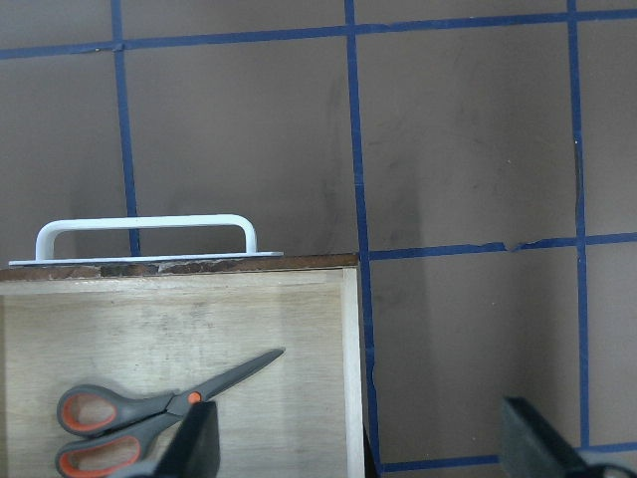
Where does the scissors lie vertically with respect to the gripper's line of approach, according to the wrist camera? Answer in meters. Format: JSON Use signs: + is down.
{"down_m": 0.113}
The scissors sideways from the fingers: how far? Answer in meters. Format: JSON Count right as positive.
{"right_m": -0.166}
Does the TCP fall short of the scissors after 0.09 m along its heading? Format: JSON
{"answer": true}
